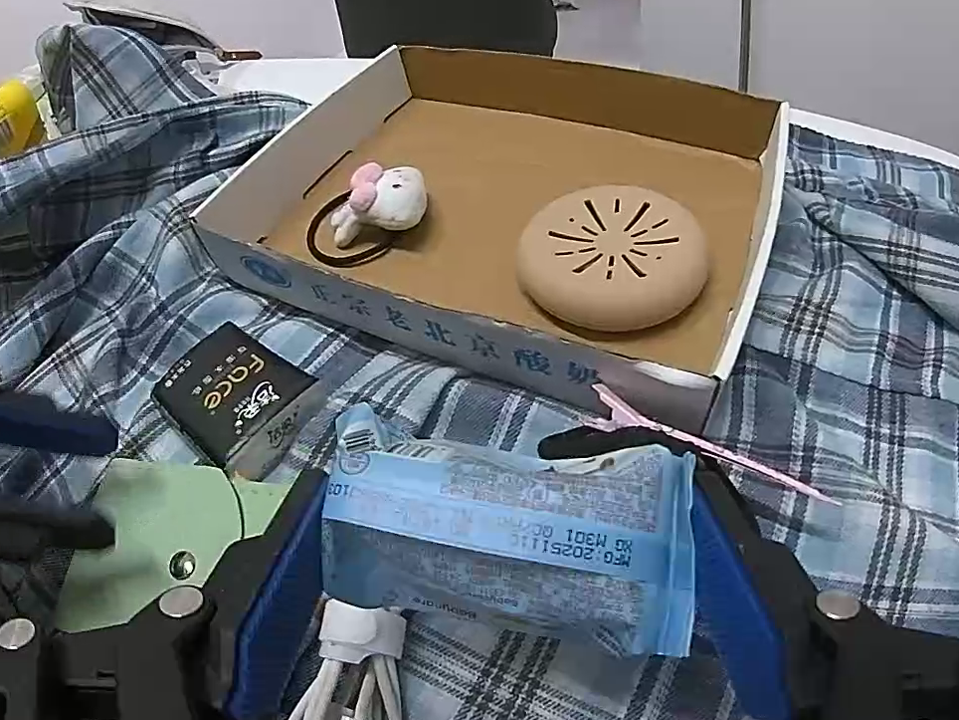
Depth to the cardboard box near (x=501, y=130), please. In meters, please. Just the number.
0.347

Can you estimate how wide the round tan cushion actually is, in meters? Just the number.
0.079

Which is the more faraway one, the round tan cushion or the light-blue packet?
round tan cushion

